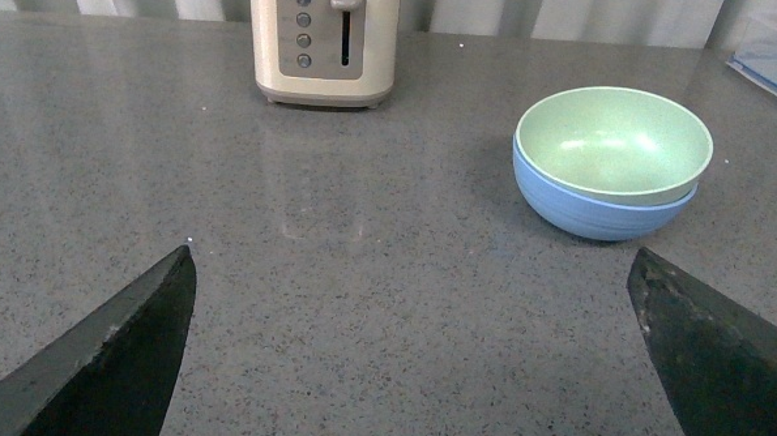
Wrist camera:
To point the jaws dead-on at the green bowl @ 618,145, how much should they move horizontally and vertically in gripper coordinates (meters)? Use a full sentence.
It's 0.217 m right and 0.147 m down in the gripper's frame.
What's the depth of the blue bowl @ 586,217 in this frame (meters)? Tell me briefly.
The blue bowl @ 586,217 is at a depth of 0.367 m.
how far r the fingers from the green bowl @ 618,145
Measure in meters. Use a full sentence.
The distance from the fingertips to the green bowl @ 618,145 is 0.411 m.
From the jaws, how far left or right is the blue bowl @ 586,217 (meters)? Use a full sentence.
The left/right gap between the gripper fingers and the blue bowl @ 586,217 measures 0.153 m right.
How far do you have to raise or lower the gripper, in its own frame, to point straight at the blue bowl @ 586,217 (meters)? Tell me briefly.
Move the gripper 0.151 m down.
